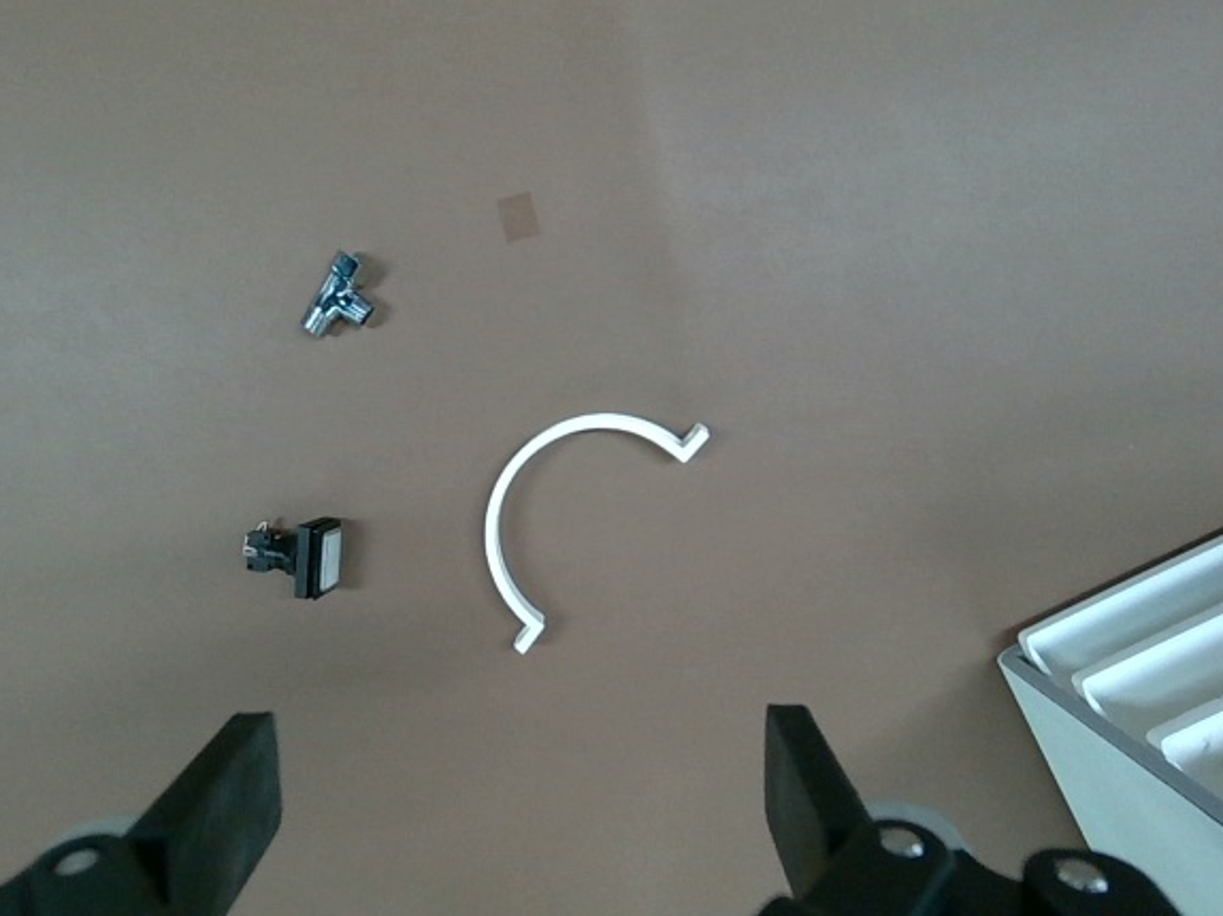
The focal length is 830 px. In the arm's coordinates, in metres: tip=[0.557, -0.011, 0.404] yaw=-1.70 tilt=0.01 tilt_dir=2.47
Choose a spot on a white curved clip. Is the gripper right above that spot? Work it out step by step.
White curved clip: pixel (682, 448)
Going straight down, the gripper lands at: (566, 448)
Error right in the picture: about 0.079 m
Error up in the picture: about 0.001 m
Picture right, in the arm's axes = (cos(yaw), sin(yaw)) = (cos(-1.70), sin(-1.70)) = (-0.129, -0.992)
Picture up, in the arm's axes = (-sin(yaw), cos(yaw)) = (0.992, -0.129)
Move = error right * picture right + error up * picture up = 0.079 * (-0.129, -0.992) + 0.001 * (0.992, -0.129) = (-0.009, -0.078) m
New position = tip + move = (0.557, -0.011) + (-0.009, -0.078) = (0.548, -0.089) m
Distance to move = sqrt((-0.009)^2 + (-0.078)^2) = 0.079 m
Lined up (within 0.02 m)? 0.079 >= 0.02, so no
